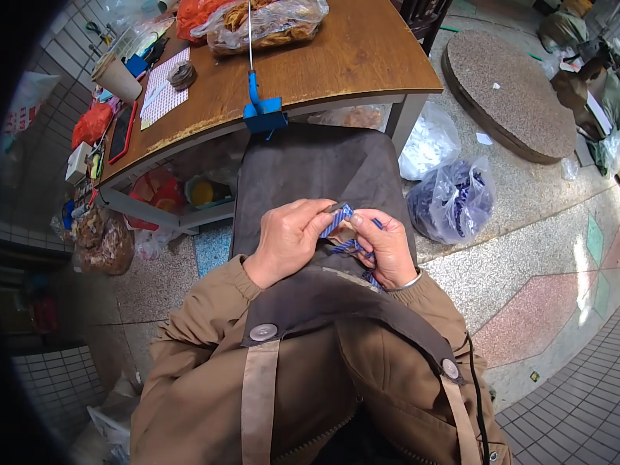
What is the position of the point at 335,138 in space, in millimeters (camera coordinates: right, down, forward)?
(52, -207, 493)

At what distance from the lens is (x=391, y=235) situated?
11.75 inches

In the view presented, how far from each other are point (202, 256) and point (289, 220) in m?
0.985

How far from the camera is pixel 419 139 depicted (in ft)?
2.941

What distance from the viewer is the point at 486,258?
88.6cm

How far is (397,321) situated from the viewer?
0.568 ft

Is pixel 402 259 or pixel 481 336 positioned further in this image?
pixel 481 336

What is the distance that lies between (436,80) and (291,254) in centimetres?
39.6

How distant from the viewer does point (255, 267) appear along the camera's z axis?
0.994ft

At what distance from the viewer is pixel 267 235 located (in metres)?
0.303

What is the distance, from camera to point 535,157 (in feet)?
2.673

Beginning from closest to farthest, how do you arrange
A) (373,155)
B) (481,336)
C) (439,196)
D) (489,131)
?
(373,155) < (439,196) < (481,336) < (489,131)

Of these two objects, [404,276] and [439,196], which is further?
[439,196]

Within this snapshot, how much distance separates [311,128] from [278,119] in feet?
0.485

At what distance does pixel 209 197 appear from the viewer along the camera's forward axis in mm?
907

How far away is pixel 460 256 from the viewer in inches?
35.89

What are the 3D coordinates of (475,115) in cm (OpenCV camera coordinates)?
(86.8, -65.3, 94.6)

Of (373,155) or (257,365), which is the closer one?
(257,365)

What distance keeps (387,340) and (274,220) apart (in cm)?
18.9

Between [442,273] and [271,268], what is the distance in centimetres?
89.6

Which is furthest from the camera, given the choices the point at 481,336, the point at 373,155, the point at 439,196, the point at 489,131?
the point at 489,131

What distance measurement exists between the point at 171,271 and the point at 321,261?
1.119 metres

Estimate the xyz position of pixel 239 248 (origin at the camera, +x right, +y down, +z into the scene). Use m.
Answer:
(-0.144, 0.031, 0.464)
